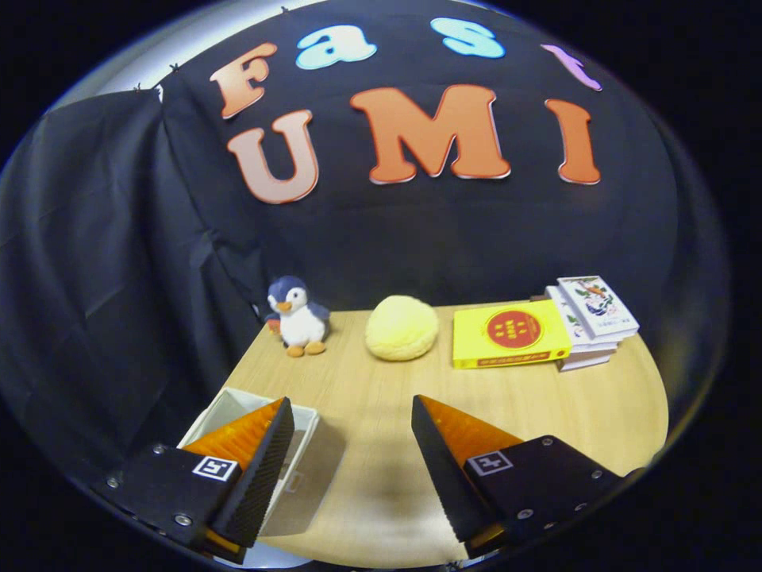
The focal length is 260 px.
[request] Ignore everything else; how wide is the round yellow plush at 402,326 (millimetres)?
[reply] About 159 millimetres, judging by the image.
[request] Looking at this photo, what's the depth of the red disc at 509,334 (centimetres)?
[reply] About 48.3 centimetres.
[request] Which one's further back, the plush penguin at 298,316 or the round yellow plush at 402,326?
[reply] The plush penguin is deeper.
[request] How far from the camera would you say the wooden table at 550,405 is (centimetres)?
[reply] It's 34.9 centimetres away.
